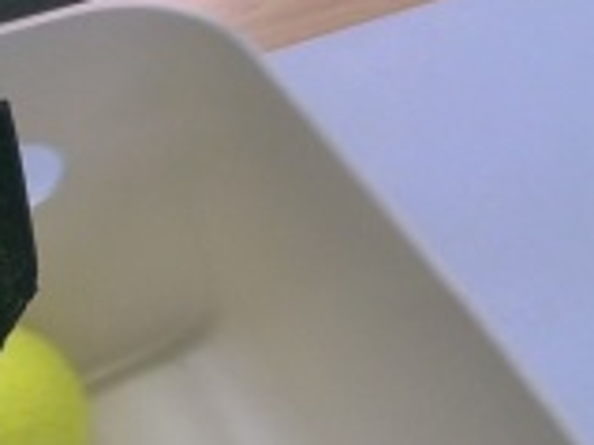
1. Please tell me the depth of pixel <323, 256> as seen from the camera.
From the viewpoint of this photo, pixel <323, 256> is 8.1 in away.
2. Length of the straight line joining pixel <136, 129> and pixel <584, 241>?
Going straight from pixel <136, 129> to pixel <584, 241> covers 8.3 in.
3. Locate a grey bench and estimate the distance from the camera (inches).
I can't answer that: there isn't a grey bench in the photo.
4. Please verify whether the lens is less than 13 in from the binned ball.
Yes
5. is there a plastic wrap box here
No
